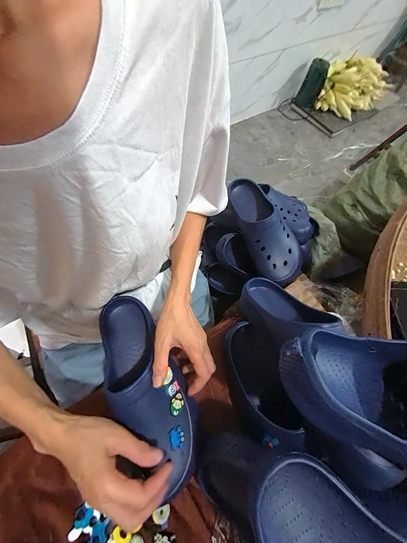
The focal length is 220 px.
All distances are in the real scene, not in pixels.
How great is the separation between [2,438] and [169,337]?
2.337 feet

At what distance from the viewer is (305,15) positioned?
163.5cm

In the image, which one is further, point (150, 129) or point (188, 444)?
point (188, 444)

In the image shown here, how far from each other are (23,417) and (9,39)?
33.3 centimetres

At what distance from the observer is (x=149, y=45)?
0.158 m

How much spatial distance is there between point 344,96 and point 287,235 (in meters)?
2.525

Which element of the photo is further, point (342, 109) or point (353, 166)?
point (342, 109)

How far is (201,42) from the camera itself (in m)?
0.183

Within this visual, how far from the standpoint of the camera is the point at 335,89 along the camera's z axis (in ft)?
6.752

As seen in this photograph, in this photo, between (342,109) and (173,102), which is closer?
(173,102)

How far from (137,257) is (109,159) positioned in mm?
118

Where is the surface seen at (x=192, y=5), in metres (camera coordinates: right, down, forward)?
(-0.008, -0.194, 0.161)

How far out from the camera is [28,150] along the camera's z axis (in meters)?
0.143

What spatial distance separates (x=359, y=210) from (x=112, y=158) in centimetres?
126.5

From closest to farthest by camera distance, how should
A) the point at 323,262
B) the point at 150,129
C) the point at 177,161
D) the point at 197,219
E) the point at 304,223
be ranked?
the point at 150,129
the point at 177,161
the point at 197,219
the point at 304,223
the point at 323,262

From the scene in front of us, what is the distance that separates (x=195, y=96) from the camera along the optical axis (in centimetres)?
20.9

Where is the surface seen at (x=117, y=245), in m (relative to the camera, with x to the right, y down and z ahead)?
(-0.093, -0.028, 0.241)

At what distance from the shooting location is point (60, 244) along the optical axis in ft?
0.725

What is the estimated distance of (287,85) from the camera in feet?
6.721

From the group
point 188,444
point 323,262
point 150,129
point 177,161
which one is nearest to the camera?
point 150,129

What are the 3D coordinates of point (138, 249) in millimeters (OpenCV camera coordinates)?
(-77, -26, 262)

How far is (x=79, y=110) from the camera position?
14.8 cm

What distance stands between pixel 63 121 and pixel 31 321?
43.3 cm
